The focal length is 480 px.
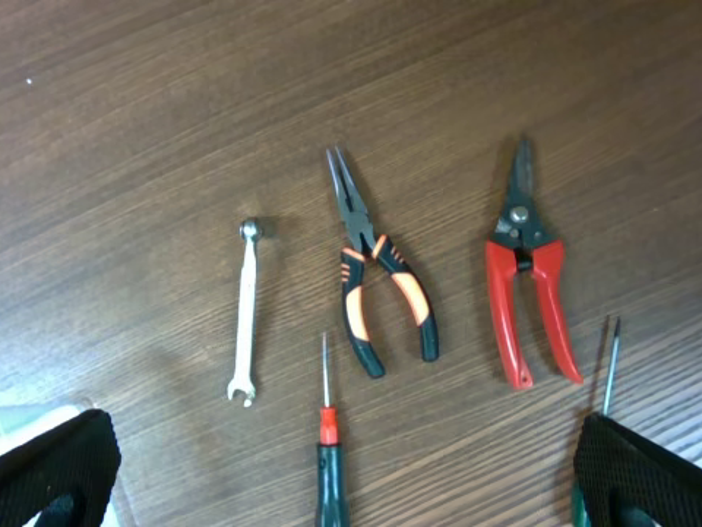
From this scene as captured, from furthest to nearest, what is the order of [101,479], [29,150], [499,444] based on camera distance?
[29,150] → [499,444] → [101,479]

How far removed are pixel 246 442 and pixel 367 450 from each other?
0.277 feet

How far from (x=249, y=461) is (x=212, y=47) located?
0.319 m

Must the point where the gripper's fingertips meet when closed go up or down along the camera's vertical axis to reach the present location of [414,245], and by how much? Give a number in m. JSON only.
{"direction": "up", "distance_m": 0.048}

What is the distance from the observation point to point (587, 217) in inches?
13.22

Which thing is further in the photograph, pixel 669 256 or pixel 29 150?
pixel 29 150

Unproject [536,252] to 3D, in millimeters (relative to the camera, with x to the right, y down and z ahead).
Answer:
(124, -7, 319)

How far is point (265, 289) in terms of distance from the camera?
1.133 feet

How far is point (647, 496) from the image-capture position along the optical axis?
0.243 feet

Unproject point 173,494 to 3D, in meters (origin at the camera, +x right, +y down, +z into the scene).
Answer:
(-0.123, 0.160, 0.326)

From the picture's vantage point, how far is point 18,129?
382 millimetres

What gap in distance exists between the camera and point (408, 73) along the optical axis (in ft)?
1.196

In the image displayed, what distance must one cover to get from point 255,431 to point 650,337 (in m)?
0.277

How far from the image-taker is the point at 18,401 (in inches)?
13.57

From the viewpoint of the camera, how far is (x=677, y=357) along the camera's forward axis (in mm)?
317

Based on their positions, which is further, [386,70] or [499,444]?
[386,70]

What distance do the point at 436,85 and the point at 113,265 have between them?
0.281 metres

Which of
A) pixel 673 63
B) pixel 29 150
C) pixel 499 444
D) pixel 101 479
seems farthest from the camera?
pixel 29 150

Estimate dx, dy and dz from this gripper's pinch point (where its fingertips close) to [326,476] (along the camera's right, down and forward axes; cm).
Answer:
(-1.4, 10.3, 21.2)

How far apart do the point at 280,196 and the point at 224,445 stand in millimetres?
182

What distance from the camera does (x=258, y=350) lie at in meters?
0.338

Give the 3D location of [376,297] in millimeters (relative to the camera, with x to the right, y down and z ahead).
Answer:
(18, 24, 338)

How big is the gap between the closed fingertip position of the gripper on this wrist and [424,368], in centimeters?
24.2

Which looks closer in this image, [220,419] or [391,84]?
[220,419]

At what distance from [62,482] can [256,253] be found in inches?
10.90

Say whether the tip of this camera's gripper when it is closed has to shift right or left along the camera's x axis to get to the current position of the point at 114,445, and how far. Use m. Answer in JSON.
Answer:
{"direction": "left", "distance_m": 0.046}

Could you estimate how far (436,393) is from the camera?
12.77 inches
